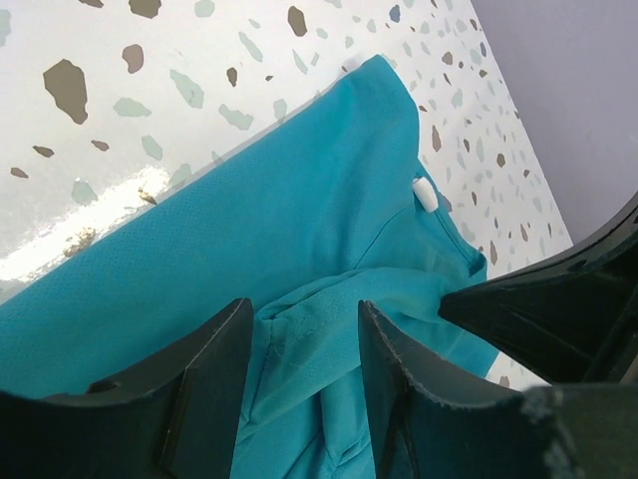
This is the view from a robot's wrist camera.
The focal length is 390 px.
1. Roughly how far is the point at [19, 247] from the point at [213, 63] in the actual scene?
12.1 centimetres
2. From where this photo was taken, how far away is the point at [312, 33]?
24.3 centimetres
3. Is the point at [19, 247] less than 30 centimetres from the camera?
yes
